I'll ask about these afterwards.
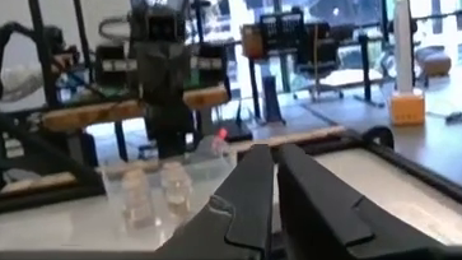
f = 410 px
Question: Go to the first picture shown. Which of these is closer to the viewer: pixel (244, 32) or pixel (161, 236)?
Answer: pixel (161, 236)

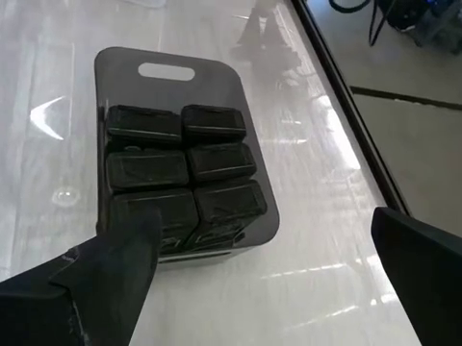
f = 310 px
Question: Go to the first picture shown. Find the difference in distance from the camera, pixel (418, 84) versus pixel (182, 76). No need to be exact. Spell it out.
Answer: twelve feet

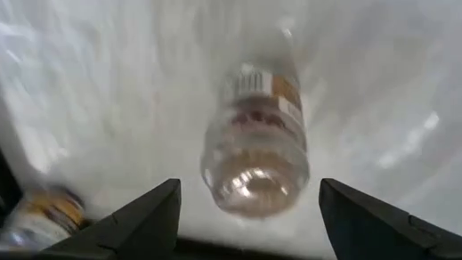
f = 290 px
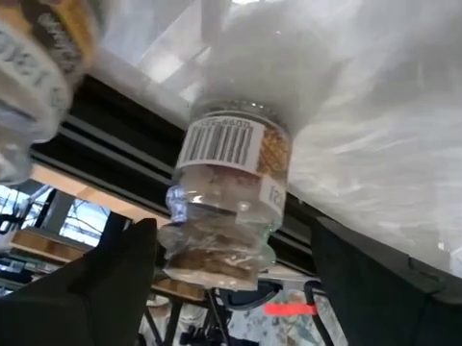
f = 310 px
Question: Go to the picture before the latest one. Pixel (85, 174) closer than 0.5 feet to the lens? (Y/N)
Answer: N

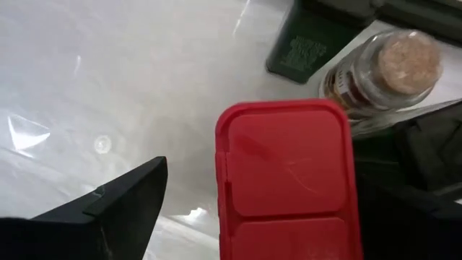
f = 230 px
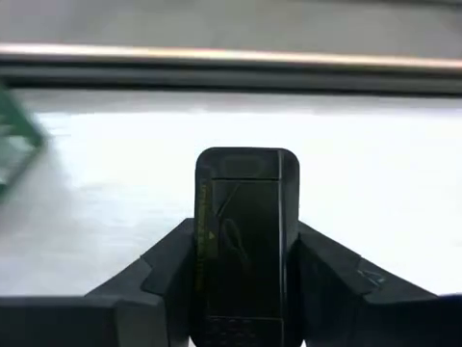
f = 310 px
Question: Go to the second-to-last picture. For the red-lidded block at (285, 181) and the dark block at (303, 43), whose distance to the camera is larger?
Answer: the dark block

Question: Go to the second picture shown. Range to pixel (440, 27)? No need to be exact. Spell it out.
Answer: eight feet

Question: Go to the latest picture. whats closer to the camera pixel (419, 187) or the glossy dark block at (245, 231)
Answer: the glossy dark block at (245, 231)

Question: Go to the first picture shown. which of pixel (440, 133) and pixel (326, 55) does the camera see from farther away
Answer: pixel (326, 55)

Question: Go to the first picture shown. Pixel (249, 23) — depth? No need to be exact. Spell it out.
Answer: twelve feet

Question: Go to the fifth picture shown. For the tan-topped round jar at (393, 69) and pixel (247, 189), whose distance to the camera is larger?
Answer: the tan-topped round jar at (393, 69)

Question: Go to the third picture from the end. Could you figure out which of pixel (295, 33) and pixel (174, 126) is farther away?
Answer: pixel (174, 126)

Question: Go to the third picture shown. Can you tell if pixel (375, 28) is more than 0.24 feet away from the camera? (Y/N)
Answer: Y

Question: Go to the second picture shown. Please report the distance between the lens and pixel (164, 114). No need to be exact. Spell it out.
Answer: one foot

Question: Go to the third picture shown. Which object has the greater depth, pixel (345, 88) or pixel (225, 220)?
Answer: pixel (225, 220)

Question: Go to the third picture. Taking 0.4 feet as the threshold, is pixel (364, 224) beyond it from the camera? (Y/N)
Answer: N

